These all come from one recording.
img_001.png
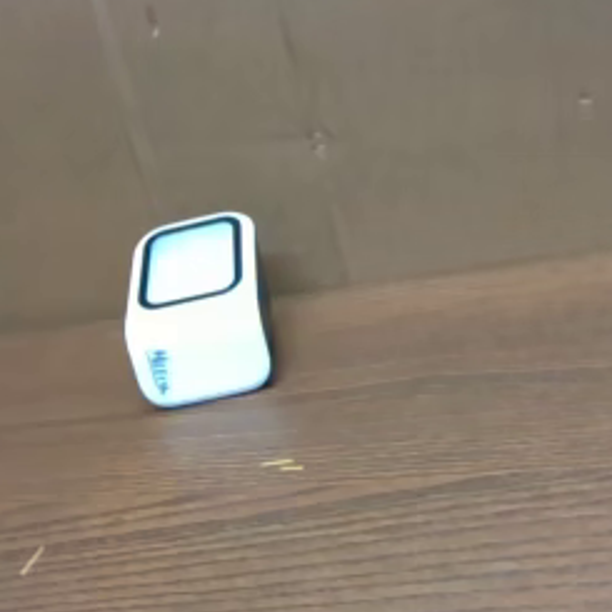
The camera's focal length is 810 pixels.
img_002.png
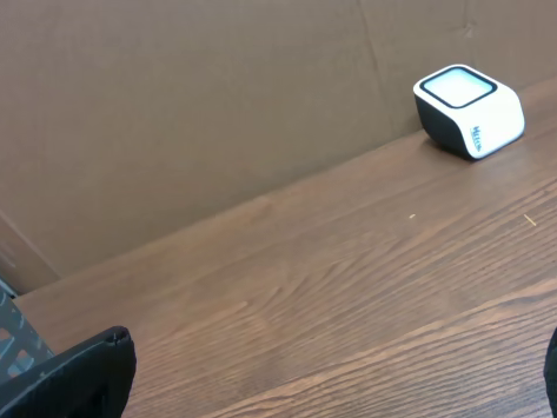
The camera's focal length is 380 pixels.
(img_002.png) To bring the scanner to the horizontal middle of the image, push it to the left.
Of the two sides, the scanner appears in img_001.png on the left.
